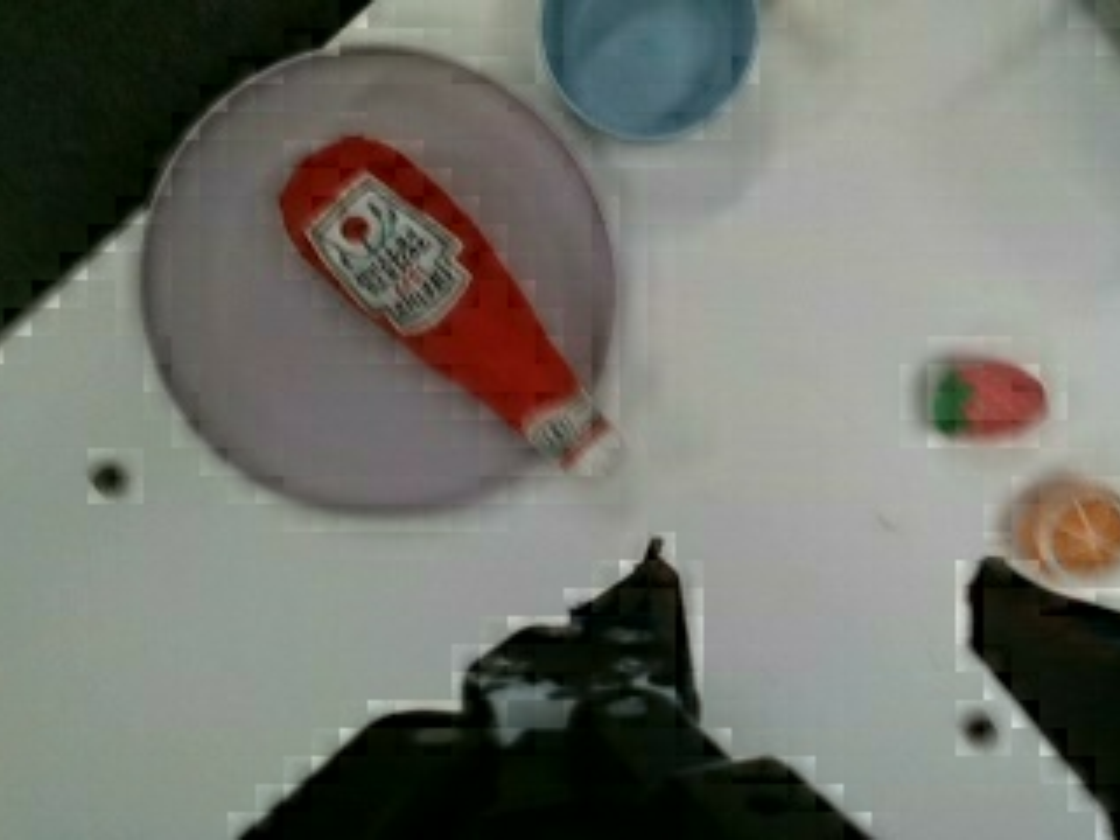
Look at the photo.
Looking at this picture, how long is the ketchup bottle?
Options: 4.8 cm | 21.5 cm | 10.2 cm | 45.3 cm

21.5 cm

How wide is the ketchup bottle from the gripper's point of view?
Options: 3.3 cm | 6.0 cm

6.0 cm

Work out how far the lilac plate is from the camera's viewpoint.
Options: 355.5 cm | 191.4 cm | 103.1 cm | 55.5 cm

55.5 cm

Range to the white table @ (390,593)?
Options: 161.8 cm | 57.9 cm | 96.8 cm

57.9 cm

If I'm looking through this camera, how far away is the ketchup bottle?
Options: 102.2 cm | 52.4 cm

52.4 cm

